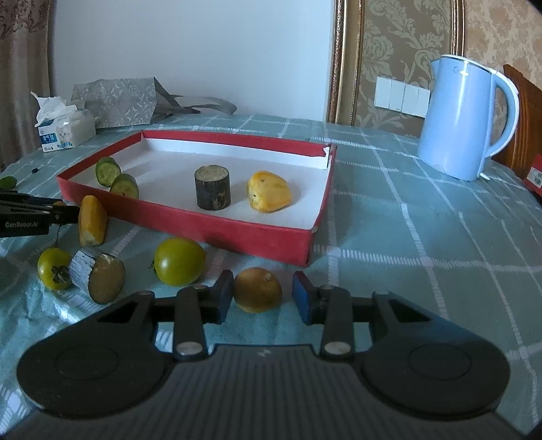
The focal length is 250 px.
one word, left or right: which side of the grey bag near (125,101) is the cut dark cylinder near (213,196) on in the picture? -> right
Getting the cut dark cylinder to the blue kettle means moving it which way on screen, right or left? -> right
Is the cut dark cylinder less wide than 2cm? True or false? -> false
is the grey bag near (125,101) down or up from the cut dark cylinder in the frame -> up
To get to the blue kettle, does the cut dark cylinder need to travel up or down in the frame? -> up
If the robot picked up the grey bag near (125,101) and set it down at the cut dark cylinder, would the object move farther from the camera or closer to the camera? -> closer
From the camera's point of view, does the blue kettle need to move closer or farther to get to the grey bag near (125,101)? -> farther
